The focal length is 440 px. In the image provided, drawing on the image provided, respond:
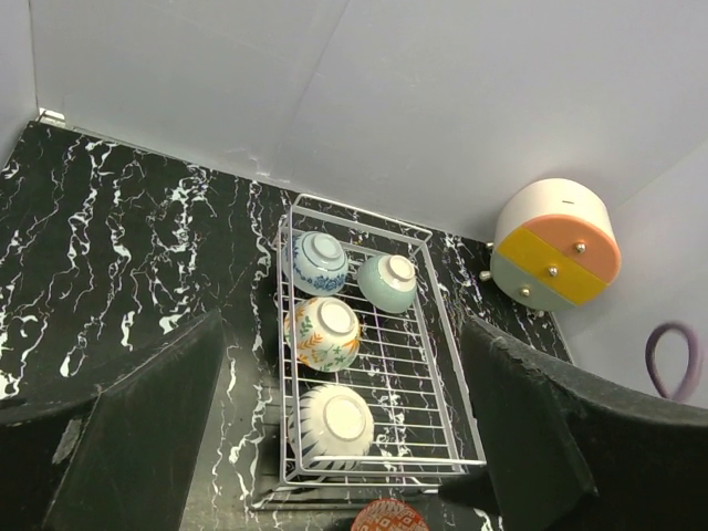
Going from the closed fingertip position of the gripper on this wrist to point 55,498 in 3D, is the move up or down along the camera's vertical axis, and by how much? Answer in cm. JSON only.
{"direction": "down", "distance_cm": 1.6}

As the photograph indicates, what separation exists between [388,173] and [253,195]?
27.9 centimetres

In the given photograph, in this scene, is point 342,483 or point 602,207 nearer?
point 342,483

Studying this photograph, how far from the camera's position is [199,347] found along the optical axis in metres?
0.124

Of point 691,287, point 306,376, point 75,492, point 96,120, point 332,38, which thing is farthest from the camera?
point 691,287

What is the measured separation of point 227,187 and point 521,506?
782mm

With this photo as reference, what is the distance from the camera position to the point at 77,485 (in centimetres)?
7.0

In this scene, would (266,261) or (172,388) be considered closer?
(172,388)

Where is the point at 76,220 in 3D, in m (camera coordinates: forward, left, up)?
(0.627, 0.393, 0.070)

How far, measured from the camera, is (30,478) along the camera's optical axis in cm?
6.0

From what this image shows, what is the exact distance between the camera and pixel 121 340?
55.4 cm

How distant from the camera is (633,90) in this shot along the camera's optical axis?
0.796 m

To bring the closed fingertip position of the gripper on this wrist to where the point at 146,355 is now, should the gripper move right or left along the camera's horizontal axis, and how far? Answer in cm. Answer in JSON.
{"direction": "left", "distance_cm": 4.6}

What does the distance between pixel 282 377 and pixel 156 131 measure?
1.657ft

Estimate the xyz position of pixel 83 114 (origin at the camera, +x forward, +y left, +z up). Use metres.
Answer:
(0.733, 0.449, 0.264)

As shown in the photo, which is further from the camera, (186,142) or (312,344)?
(186,142)

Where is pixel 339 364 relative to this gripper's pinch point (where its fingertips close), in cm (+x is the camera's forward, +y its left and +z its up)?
(44.9, 0.8, -11.3)

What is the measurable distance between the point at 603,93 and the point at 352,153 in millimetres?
481

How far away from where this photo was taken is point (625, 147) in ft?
2.935

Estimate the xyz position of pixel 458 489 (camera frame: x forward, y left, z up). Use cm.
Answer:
(41.0, -10.7, -21.0)

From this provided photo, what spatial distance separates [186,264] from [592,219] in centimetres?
74.5

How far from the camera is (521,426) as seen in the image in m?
0.097

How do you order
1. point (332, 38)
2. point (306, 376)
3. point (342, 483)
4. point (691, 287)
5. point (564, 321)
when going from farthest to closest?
point (564, 321), point (691, 287), point (332, 38), point (306, 376), point (342, 483)

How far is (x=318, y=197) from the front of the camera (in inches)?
33.70

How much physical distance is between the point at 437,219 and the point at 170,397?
37.71 inches

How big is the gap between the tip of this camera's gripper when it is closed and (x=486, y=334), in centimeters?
4.9

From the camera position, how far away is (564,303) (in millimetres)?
930
